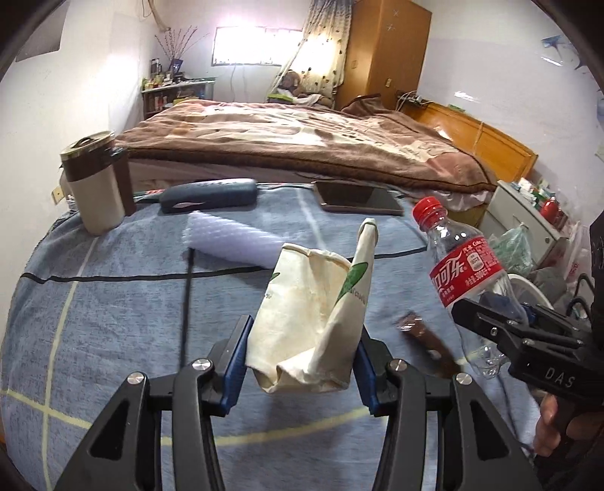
Which is farther away in this picture, the point at [384, 163] or the point at [399, 133]? The point at [399, 133] is further away.
Which is farther away in this picture, the point at [367, 215] or the point at [278, 109]? The point at [278, 109] is further away.
Which is farther away in this picture, the point at [404, 232] or the point at [123, 374]? The point at [404, 232] is further away.
